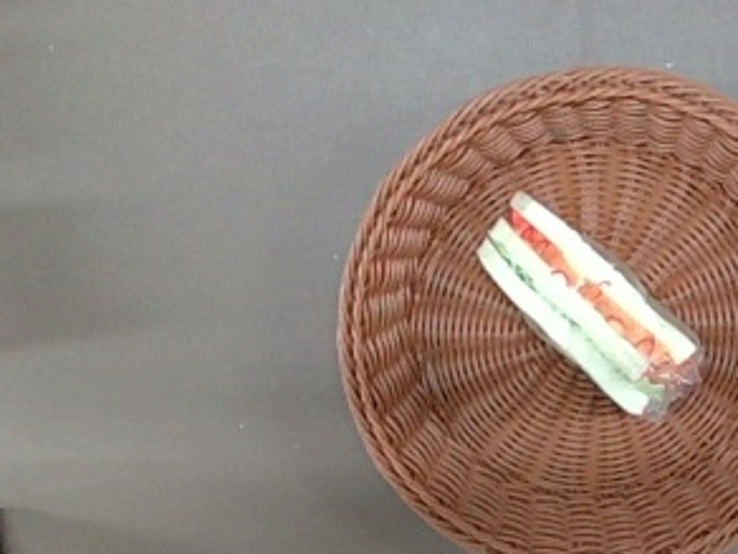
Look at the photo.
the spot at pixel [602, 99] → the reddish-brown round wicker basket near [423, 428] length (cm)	22.0
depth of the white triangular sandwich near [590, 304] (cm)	49.3
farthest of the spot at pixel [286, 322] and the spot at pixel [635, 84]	spot at pixel [286, 322]
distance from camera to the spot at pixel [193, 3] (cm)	61.2
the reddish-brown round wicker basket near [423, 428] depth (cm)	59.3
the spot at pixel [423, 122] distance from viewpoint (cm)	59.7
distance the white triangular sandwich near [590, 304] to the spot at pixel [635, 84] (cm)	12.2
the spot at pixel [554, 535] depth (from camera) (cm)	57.5
